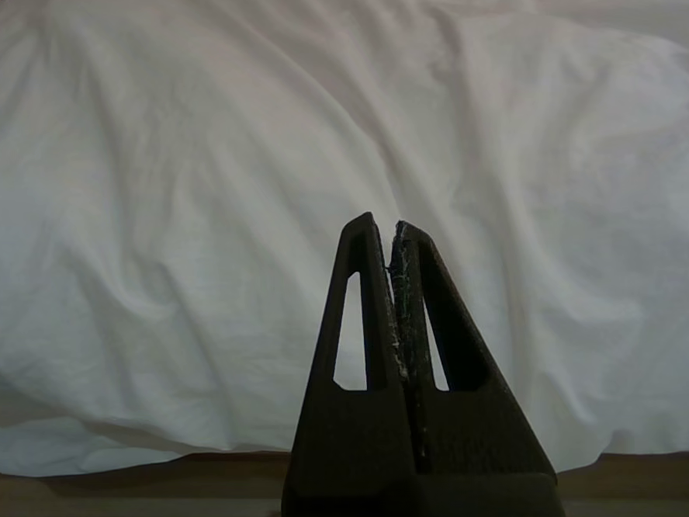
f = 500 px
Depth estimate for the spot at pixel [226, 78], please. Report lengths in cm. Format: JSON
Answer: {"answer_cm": 44.5}
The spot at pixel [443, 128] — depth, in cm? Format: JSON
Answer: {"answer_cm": 40.4}
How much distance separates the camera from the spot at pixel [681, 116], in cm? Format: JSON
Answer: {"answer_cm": 39.4}
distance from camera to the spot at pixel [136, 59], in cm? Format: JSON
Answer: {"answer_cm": 47.0}
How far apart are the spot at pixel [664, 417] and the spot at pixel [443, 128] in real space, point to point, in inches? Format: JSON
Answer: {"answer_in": 10.6}
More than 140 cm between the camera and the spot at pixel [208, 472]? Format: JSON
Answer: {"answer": false}
